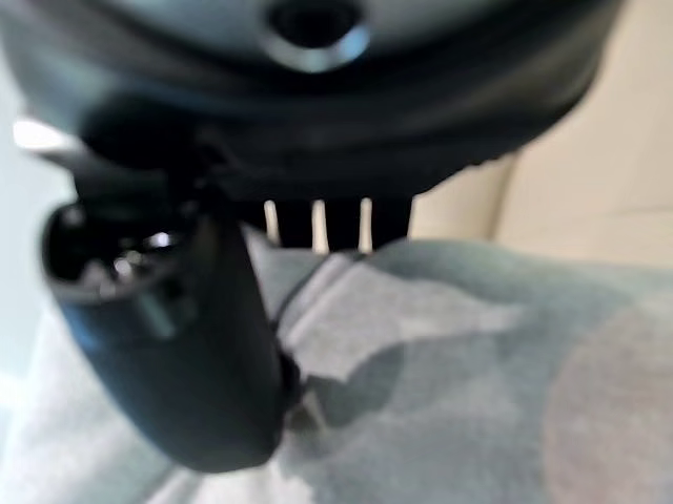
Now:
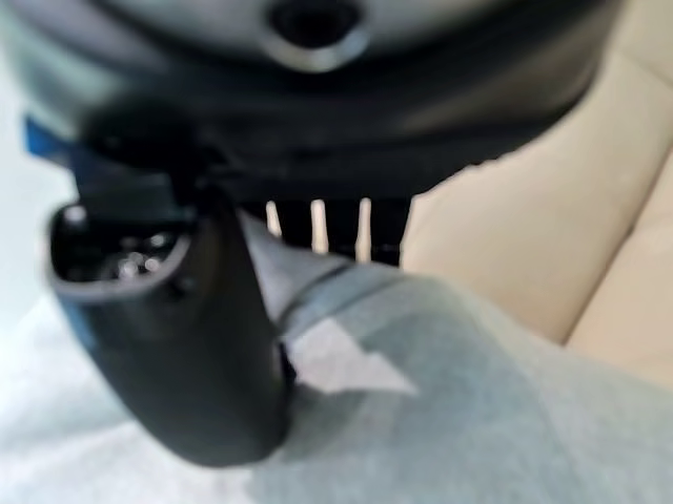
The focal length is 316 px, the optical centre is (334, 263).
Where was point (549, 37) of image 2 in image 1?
on the gripper
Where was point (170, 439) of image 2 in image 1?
on the gripper
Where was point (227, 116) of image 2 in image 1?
on the gripper
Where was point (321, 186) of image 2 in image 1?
on the gripper
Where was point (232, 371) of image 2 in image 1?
on the gripper
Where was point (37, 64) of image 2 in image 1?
on the gripper
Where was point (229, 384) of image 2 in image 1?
on the gripper
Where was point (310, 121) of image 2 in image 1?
on the gripper
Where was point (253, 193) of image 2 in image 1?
on the gripper
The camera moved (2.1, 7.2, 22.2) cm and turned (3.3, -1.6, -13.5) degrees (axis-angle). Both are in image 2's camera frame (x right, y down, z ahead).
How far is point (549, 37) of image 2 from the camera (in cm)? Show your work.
Same point in image 1: it moves with the camera, so can't triangulate
Depth: about 4.4 cm
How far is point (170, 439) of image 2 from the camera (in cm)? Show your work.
Same point in image 1: it moves with the camera, so can't triangulate
Depth: about 7.6 cm
